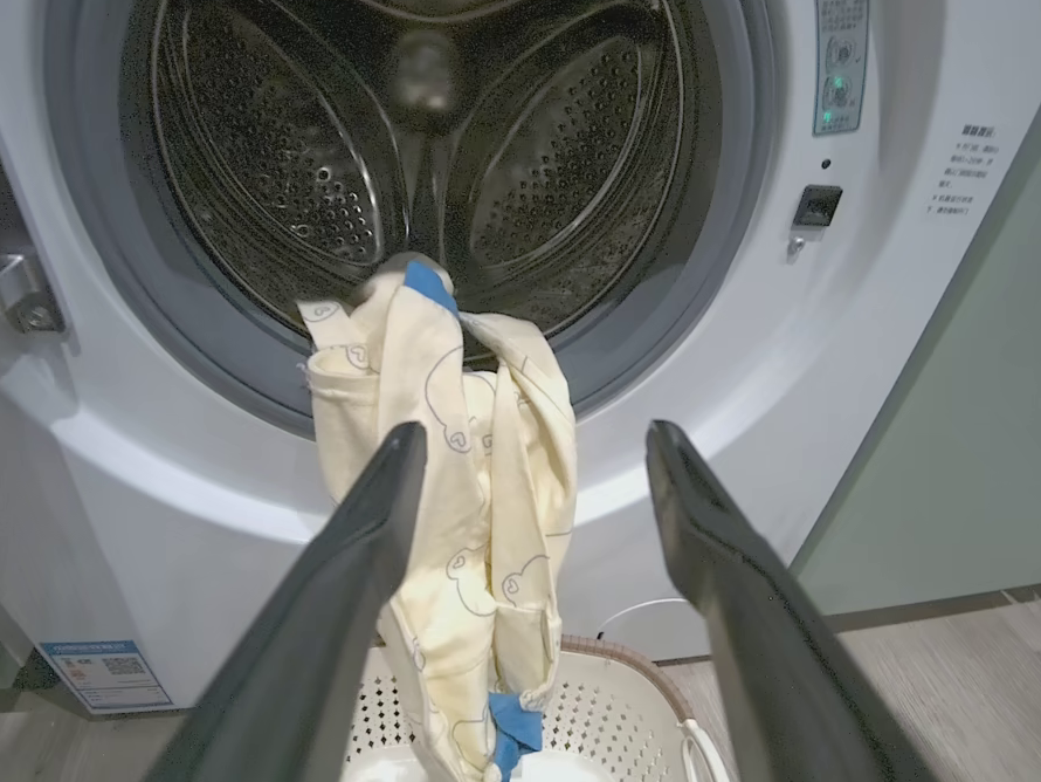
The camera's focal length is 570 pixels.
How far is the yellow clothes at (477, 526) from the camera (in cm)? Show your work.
Real size: about 31.7 cm
Opposite edges: (389, 261), (541, 719)
Apparent size = sqrt((541 - 389)^2 + (719 - 261)^2) = 483 px
Distance = focal length * real size / apparent size = 570 * 31.7 / 483 = 37.4 cm
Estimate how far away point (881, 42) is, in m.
0.261
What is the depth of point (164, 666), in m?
0.448
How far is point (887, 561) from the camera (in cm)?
51.8
